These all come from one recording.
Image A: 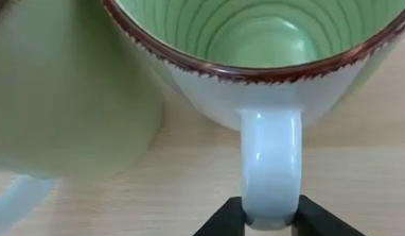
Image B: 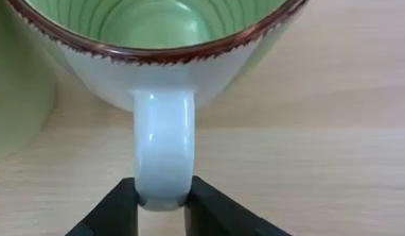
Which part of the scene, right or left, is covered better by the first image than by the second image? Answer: left
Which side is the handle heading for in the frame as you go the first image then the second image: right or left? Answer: left
